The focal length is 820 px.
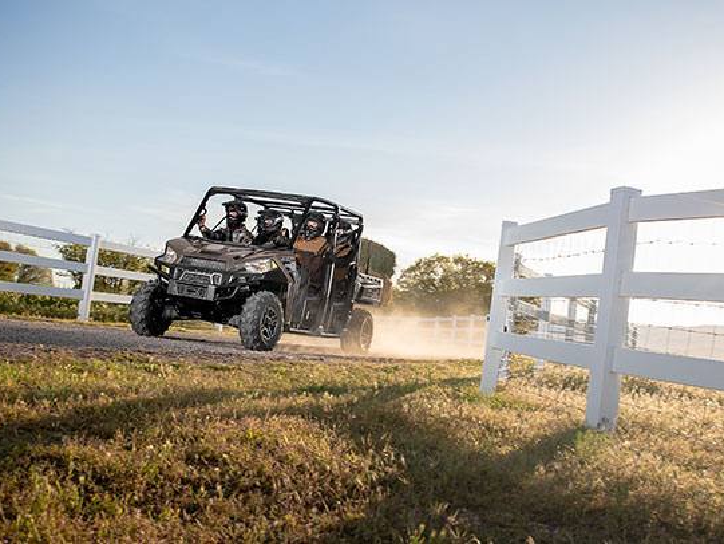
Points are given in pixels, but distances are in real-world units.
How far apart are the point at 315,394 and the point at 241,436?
2045mm

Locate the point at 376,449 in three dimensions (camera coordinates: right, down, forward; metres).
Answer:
(0.08, 1.00, 4.62)

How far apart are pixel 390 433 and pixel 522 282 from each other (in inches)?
136

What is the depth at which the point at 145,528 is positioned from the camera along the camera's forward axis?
3264 mm

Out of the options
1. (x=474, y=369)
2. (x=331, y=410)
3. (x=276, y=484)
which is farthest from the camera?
(x=474, y=369)

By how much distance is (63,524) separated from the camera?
10.4ft

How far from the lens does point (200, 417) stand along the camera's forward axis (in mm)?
4891

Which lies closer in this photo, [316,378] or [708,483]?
[708,483]

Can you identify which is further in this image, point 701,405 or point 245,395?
point 701,405

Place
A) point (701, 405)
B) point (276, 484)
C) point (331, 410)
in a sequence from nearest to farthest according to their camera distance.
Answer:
point (276, 484) → point (331, 410) → point (701, 405)

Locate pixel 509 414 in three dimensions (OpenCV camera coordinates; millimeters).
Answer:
(1132, 1096, 6277)

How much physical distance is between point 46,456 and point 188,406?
1.39 metres

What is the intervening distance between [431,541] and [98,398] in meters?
2.85

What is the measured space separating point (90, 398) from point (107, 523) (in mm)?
2104

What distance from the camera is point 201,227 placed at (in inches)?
462

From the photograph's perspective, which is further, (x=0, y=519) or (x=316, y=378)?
(x=316, y=378)

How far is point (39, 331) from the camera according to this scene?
1085 cm

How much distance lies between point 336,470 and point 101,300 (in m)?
14.1

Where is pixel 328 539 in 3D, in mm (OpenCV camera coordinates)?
(-135, 1076, 3289)

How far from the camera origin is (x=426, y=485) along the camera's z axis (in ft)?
13.1

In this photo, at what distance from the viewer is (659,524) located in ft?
12.6

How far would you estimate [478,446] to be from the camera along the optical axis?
4875 millimetres

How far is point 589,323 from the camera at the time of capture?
1188 cm
